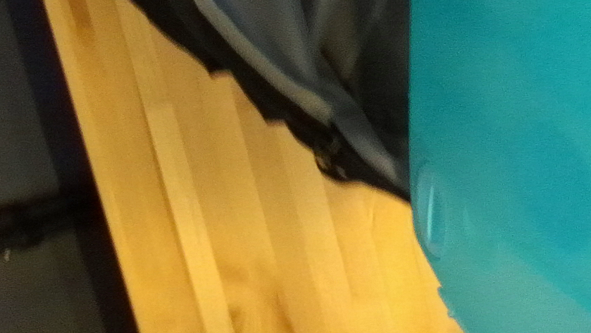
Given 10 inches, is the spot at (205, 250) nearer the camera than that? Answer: no
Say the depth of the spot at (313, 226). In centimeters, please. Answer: 52.2 centimeters
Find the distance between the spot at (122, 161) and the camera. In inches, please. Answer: 23.9 inches
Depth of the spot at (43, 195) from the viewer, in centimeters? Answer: 72.4 centimeters
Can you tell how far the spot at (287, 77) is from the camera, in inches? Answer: 14.8 inches
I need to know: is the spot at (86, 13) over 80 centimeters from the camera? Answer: no
